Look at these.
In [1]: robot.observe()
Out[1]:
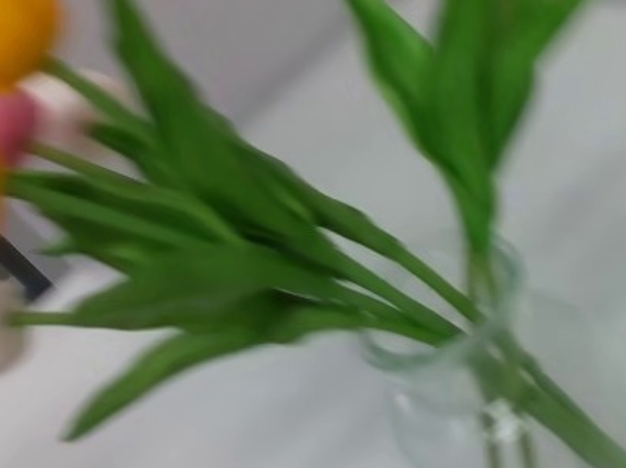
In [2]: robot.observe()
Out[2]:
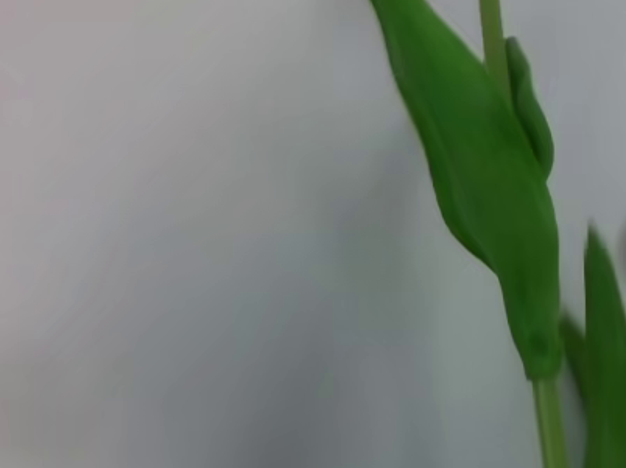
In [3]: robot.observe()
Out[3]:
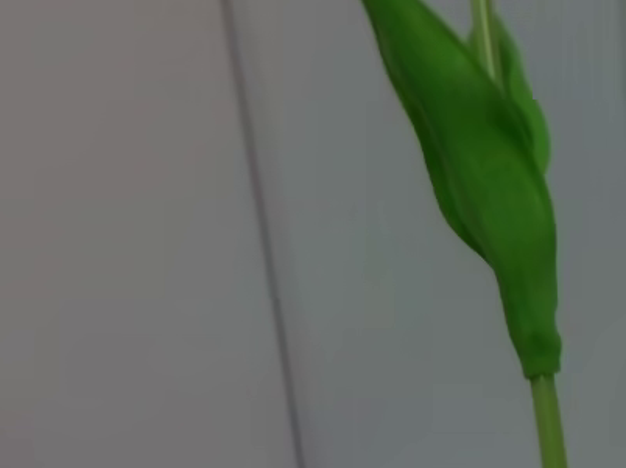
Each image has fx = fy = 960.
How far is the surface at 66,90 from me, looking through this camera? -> Around 75 cm.
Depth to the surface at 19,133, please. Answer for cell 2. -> Approximately 31 cm.
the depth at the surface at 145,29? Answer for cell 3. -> Estimated at 78 cm.
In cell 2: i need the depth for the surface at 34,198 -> Estimated at 30 cm.
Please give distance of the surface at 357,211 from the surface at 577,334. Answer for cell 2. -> About 8 cm.
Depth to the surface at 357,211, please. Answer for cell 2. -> Estimated at 31 cm.
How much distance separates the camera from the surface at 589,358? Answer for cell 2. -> I'd say 30 cm.
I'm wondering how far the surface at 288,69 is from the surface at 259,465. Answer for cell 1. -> It's about 51 cm.
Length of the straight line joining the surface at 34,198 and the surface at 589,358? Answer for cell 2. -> I get 18 cm.
